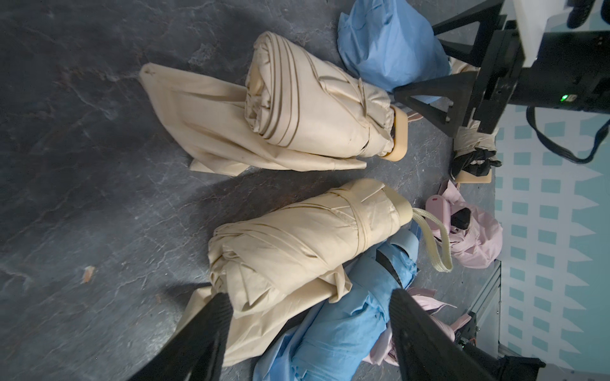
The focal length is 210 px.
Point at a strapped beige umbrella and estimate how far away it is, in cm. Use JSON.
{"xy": [306, 118], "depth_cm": 13.5}
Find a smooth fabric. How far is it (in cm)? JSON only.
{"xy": [278, 256], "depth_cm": 12.9}
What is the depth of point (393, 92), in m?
0.233
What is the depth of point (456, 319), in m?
0.445
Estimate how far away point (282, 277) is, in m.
0.128
